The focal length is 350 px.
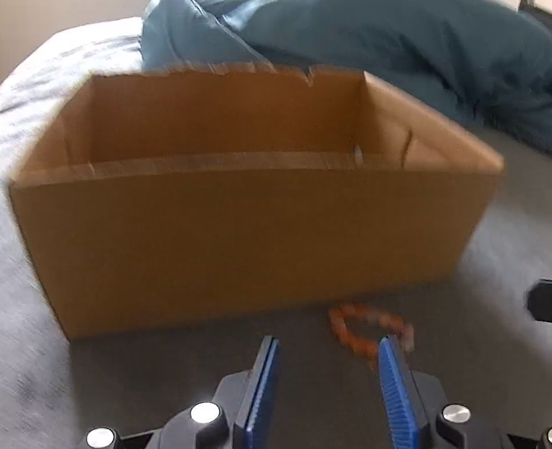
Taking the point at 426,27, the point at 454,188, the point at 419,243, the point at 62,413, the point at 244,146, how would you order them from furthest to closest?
1. the point at 426,27
2. the point at 244,146
3. the point at 419,243
4. the point at 454,188
5. the point at 62,413

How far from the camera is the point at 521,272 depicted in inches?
11.09

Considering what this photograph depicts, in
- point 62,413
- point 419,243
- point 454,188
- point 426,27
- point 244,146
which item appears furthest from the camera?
point 426,27

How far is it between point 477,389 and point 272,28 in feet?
1.713

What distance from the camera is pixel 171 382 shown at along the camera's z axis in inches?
6.93

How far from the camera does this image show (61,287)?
0.159 meters

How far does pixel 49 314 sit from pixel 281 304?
16.0 cm

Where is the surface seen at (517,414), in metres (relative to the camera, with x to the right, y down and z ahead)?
(0.154, 0.121, 0.164)

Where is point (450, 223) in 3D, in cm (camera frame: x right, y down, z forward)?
(11.8, -0.3, 21.9)

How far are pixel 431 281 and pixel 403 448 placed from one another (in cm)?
21.6

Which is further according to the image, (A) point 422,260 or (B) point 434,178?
(A) point 422,260

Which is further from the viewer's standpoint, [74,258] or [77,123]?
[77,123]

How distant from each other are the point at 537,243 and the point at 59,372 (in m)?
0.463

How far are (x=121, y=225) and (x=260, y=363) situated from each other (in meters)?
0.092

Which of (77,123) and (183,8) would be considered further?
(183,8)

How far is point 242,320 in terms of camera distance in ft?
0.711

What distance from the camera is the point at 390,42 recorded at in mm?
480

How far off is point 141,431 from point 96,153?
0.274m

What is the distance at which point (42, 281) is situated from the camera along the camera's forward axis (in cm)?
15.2

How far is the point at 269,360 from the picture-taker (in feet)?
0.330

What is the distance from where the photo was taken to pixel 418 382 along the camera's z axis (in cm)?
8.4

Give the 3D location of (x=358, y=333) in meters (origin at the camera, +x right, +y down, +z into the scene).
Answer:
(0.053, 0.071, 0.219)

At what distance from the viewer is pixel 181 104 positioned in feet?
1.085
